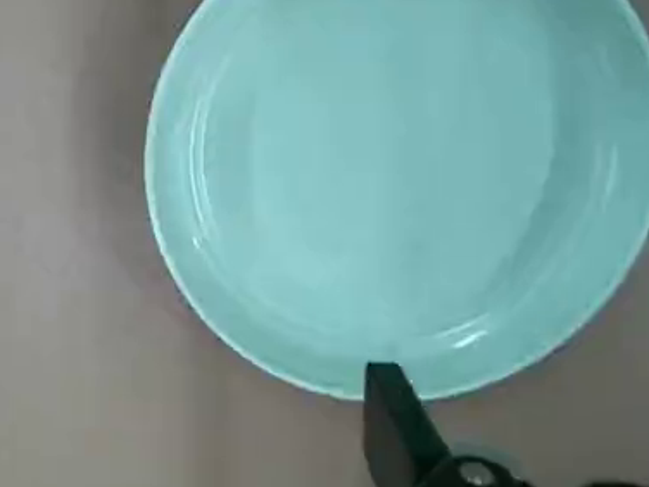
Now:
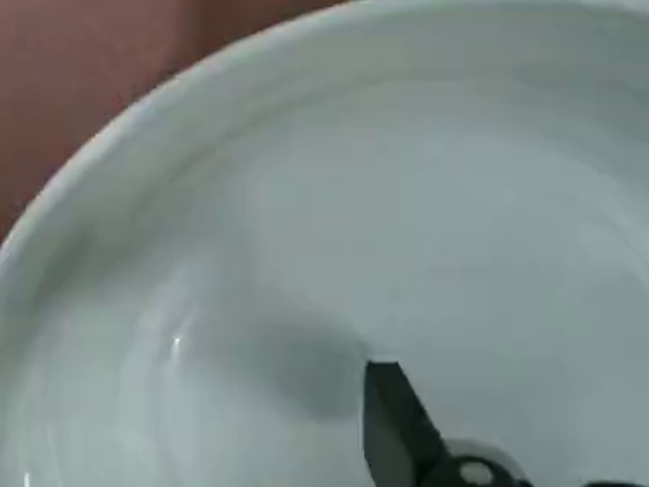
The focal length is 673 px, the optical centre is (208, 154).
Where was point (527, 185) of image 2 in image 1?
[493, 14]
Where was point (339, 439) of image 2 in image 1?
[407, 172]
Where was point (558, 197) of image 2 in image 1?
[510, 19]
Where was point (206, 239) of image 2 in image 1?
[328, 56]
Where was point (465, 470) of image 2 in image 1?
on the gripper
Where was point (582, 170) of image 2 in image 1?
[520, 3]
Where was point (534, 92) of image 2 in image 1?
out of view
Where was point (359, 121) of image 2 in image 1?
out of view
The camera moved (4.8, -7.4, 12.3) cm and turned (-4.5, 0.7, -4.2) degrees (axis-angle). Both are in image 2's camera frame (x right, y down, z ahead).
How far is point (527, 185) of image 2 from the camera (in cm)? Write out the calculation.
In image 1: (493, 14)
Lens distortion: small
With the camera's turn undone = (493, 14) rotated by (4.5, -0.7, 4.2) degrees = (500, -20)
Parallax in y = -20 - 185 = -205 px
Pixels from centre = -20 - 154 = -174 px
Depth = (focal length * move down - pixels from centre * move ahead) / parallax = (673 * (-7.4) - (-174) * 12.3) / (-205) = (-4980.2 - (-2140.2)) / (-205) = -2840 / (-205) = 13.9 cm
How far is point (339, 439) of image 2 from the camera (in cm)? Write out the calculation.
In image 1: (407, 172)
Lens distortion: small
With the camera's turn undone = (407, 172) rotated by (4.5, -0.7, 4.2) degrees = (398, 133)
Parallax in y = 133 - 439 = -306 px
Pixels from centre = 133 - 154 = -21 px
Depth = (focal length * move down - pixels from centre * move ahead) / parallax = (673 * (-7.4) - (-21) * 12.3) / (-306) = (-4980.2 - (-258.3)) / (-306) = -4721.9 / (-306) = 15.4 cm
